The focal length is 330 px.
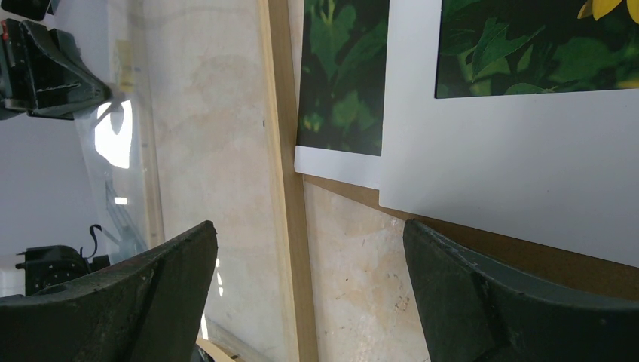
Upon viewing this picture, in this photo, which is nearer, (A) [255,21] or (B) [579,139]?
(B) [579,139]

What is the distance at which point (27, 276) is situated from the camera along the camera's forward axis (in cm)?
43.5

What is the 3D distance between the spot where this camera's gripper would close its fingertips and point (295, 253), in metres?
0.06

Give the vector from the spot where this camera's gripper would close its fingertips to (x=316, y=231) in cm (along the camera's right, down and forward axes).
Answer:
(0.2, 0.9, 5.4)

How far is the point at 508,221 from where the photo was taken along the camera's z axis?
119 mm

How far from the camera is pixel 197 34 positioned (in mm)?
311

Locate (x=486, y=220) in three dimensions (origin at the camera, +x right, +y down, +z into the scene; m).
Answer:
(0.064, 0.014, 0.125)

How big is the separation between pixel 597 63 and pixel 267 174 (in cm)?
19.0

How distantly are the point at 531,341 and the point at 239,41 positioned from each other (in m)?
0.26

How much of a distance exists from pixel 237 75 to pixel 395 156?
164mm

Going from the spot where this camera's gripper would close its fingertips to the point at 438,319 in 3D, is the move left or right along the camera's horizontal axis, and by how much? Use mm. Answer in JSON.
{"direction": "right", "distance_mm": 44}

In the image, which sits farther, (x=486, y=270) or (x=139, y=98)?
(x=139, y=98)

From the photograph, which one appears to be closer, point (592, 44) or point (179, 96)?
point (592, 44)

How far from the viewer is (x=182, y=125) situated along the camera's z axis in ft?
1.19

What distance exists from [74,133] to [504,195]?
825mm

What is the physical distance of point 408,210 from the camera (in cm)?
15.1

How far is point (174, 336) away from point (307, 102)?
0.14 metres

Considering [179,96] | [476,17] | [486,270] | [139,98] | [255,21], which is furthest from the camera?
[139,98]

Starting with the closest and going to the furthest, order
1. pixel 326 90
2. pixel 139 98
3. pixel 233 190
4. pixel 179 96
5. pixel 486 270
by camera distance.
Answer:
pixel 486 270
pixel 326 90
pixel 233 190
pixel 179 96
pixel 139 98

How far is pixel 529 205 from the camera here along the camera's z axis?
113mm

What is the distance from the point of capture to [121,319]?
0.07 metres

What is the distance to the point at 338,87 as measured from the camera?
0.18 meters

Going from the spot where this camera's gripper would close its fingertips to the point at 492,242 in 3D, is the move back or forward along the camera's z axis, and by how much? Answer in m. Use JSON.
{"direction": "back", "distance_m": 0.025}

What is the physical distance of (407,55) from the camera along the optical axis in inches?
5.65

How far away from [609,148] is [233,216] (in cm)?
25.5

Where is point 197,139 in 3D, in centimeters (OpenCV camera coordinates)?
(-12.6, -4.4, 33.3)

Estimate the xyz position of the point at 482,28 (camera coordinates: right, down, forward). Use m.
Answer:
(0.060, -0.057, 0.119)
